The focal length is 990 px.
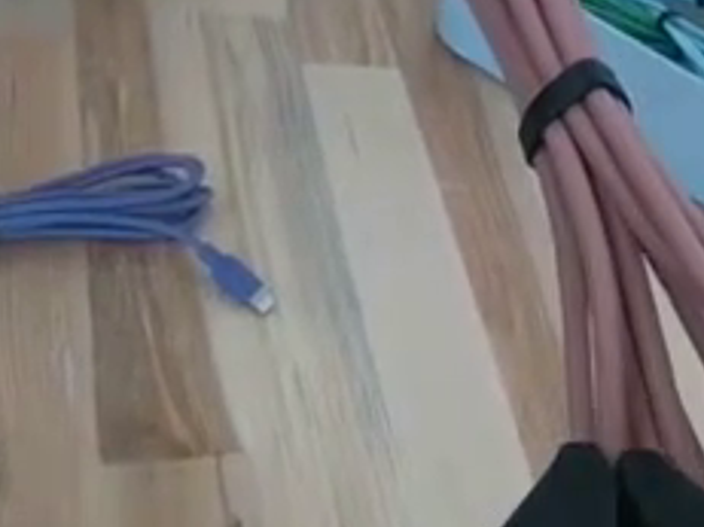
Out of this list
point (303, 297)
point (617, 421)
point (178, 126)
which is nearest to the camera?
point (617, 421)

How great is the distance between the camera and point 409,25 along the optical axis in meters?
0.472

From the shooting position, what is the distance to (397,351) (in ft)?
1.132

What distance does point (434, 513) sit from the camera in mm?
306

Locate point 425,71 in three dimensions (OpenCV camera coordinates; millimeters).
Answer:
(34, -85, 451)

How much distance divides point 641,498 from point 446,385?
25.3 centimetres

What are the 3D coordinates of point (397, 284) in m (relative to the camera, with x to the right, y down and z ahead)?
(0.018, 0.008, 0.364)

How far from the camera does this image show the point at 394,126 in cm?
42.2

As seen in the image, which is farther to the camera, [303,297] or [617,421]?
[303,297]

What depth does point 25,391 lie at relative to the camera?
0.310 metres

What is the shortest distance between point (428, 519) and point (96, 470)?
0.098m

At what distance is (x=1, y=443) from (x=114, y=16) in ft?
0.657

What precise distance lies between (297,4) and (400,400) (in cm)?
21.2

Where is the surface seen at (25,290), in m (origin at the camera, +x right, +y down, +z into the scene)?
(-0.100, 0.009, 0.334)

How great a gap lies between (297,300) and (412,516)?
0.088 m

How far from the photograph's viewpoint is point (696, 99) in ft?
1.300

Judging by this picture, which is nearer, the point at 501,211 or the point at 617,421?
the point at 617,421

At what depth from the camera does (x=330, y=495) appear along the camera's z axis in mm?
304

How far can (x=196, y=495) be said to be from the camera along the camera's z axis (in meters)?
0.297

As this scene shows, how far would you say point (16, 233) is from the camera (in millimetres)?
340

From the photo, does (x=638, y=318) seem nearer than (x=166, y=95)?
Yes

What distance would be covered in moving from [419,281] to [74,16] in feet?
0.586

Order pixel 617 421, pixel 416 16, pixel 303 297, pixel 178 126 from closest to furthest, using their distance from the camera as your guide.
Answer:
pixel 617 421 → pixel 303 297 → pixel 178 126 → pixel 416 16
